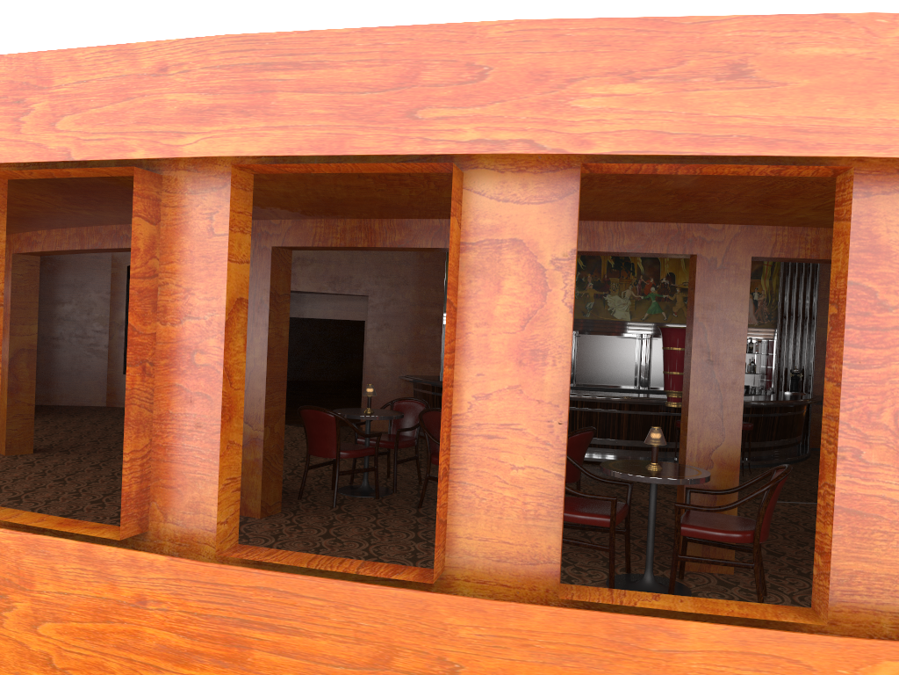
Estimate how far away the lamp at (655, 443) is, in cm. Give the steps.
Edges: (654, 426), (657, 471)
Real span ≈ 26.9 cm
Span in pixels = √((657 − 654)² + (471 − 426)²) = 45 px
Focal length ≈ 780 px
Distance = focal length × real span ÷ span in pixels = 780 × 26.9 ÷ 45 = 466.3 cm
